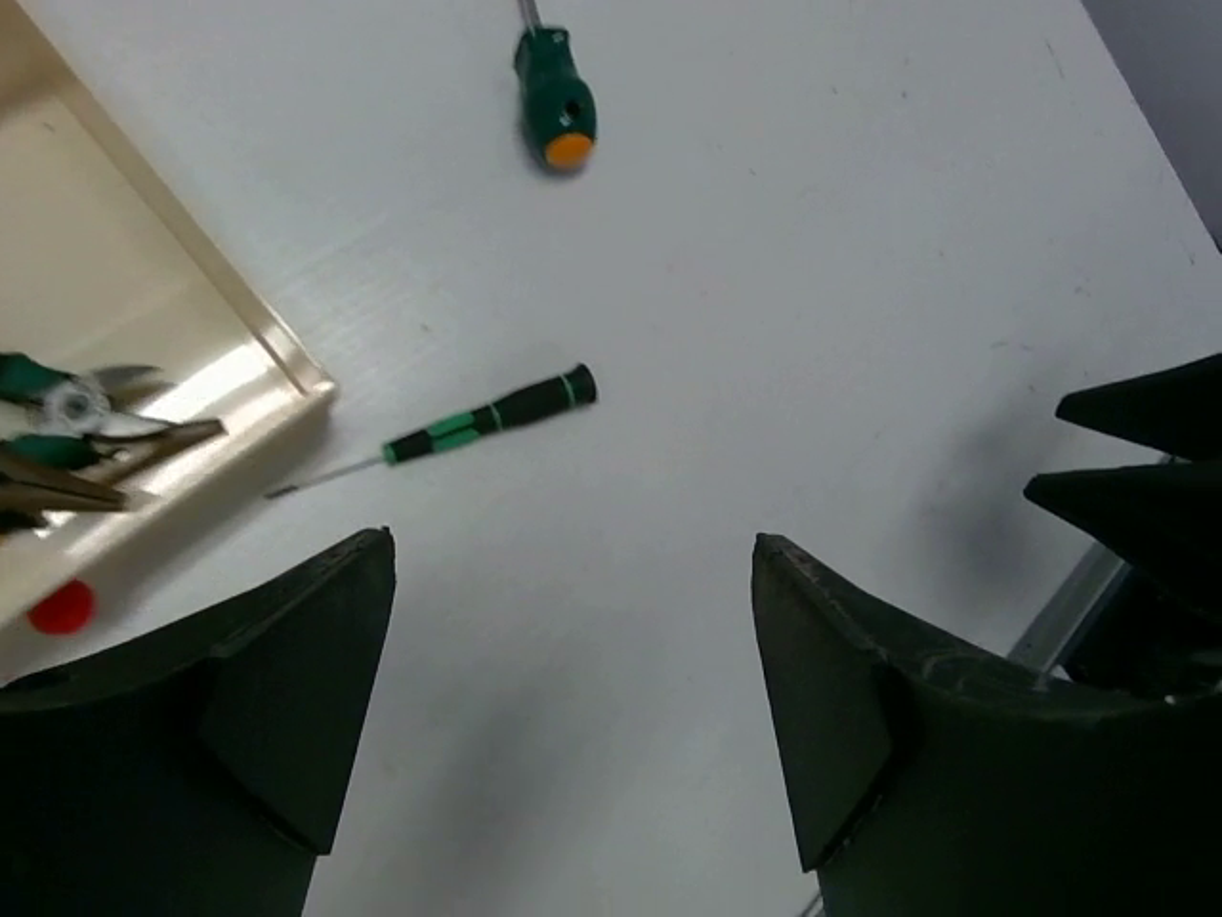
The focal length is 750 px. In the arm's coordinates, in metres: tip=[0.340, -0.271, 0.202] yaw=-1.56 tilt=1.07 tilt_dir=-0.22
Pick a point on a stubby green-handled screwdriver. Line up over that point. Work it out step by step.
Stubby green-handled screwdriver: at (558, 100)
Where the gripper would land: (418, 559)
Offset right in the picture ≈ 0.047 m
Offset up in the picture ≈ 0.202 m
Picture right, in the arm's axes = (cos(yaw), sin(yaw)) = (cos(-1.56), sin(-1.56)) = (0.011, -1.000)
Picture up, in the arm's axes = (-sin(yaw), cos(yaw)) = (1.000, 0.011)
Move = offset right * picture right + offset up * picture up = 0.047 * (0.011, -1.000) + 0.202 * (1.000, 0.011) = (0.203, -0.045) m
New position = tip + move = (0.340, -0.271) + (0.203, -0.045) = (0.543, -0.316) m
Distance to move = sqrt(0.203^2 + (-0.045)^2) = 0.208 m
Lined up already (within 0.02 m)? 0.208 >= 0.02, so no
